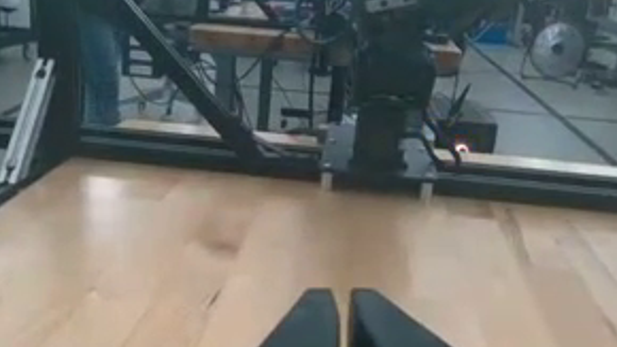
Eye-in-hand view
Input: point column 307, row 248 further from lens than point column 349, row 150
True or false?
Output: false
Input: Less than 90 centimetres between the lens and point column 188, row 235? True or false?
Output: true
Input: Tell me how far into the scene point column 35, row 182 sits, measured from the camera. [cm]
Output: 68.3 centimetres
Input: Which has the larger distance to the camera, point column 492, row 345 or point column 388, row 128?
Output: point column 388, row 128
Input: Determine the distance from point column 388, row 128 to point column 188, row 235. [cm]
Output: 26.1 centimetres
